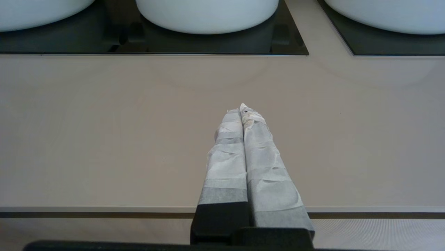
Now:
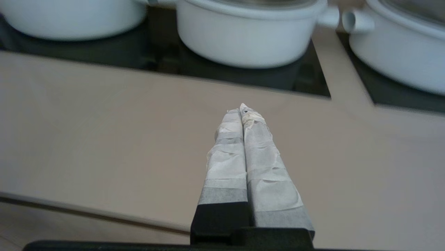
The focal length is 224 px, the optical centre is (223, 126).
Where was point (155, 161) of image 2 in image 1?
[136, 148]
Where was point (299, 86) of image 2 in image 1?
[276, 47]
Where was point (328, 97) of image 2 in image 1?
[306, 55]
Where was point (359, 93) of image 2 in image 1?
[337, 46]
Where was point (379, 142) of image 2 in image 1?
[361, 92]
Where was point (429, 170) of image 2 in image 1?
[410, 112]
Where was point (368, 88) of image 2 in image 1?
[345, 38]
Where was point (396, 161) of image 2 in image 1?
[379, 108]
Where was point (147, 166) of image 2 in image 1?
[129, 155]
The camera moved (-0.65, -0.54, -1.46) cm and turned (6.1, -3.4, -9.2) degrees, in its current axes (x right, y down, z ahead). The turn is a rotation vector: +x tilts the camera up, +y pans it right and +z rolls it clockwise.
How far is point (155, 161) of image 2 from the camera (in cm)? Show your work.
Match in image 1: (136, 148)
Lens distortion: small
With the camera's turn undone = (136, 148) rotated by (-6.1, 3.4, 9.2) degrees = (146, 158)
Disparity in x = 146 − 155 = -9 px, too small to triangulate
Estimated depth ≈ 30.1 cm
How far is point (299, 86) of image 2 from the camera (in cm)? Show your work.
Match in image 1: (276, 47)
Lens distortion: small
With the camera's turn undone = (276, 47) rotated by (-6.1, 3.4, 9.2) degrees = (298, 82)
Disparity in y = 82 − 86 = -4 px, too small to triangulate
Estimated depth ≈ 43.5 cm
